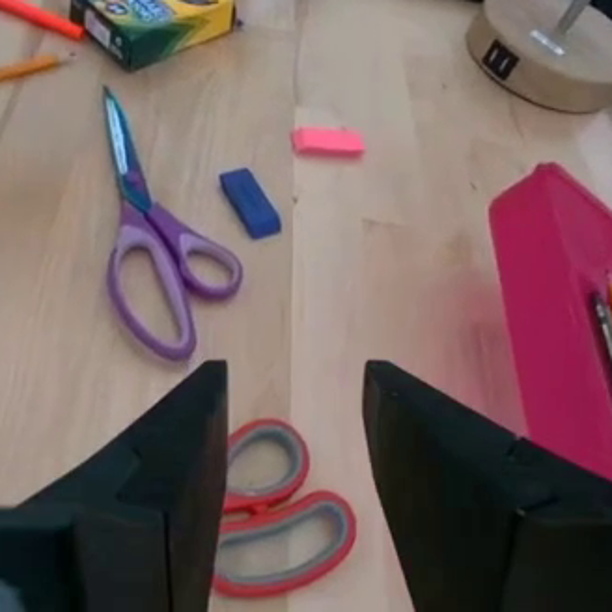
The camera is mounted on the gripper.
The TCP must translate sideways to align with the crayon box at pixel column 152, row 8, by 71 mm to the left.
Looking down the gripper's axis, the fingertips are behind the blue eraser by 275 mm.
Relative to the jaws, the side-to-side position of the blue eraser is 6 mm to the left.
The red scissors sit 178 mm from the gripper's fingertips.
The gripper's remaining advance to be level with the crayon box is 381 mm.
